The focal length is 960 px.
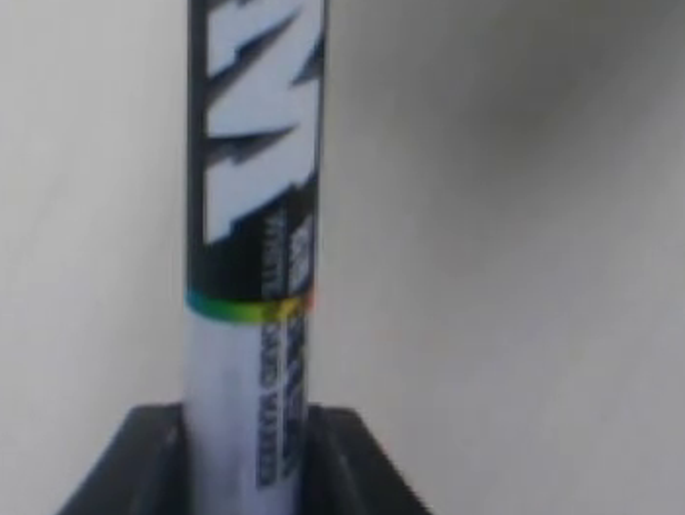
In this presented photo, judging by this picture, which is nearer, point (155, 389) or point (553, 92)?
point (553, 92)

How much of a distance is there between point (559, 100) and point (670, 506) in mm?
51

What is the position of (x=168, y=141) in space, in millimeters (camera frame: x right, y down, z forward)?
(-29, -19, 156)

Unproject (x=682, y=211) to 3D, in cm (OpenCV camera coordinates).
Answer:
(4.0, -0.6, 12.0)

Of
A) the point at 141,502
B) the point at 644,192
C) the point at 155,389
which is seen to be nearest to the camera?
the point at 141,502

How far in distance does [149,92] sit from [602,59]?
7.3 cm

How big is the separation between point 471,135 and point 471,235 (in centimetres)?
1.4

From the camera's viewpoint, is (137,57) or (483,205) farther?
(137,57)

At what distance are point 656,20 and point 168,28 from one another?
0.077 metres

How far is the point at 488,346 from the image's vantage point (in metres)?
0.129

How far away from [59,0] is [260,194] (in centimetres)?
10.0

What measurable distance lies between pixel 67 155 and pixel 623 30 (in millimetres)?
94

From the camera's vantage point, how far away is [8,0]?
17.6cm

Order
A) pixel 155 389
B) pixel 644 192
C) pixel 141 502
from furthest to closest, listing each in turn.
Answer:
pixel 155 389 > pixel 644 192 > pixel 141 502

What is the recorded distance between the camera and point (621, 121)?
0.407ft

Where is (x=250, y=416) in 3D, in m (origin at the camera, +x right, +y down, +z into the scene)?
(-0.009, 0.016, 0.098)

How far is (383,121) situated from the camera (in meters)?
0.139

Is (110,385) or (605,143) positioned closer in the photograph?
(605,143)

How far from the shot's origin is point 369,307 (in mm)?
137

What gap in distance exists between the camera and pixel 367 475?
0.099 m

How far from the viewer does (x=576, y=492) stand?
12.3 cm

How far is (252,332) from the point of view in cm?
9.5

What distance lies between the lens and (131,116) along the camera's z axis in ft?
0.526
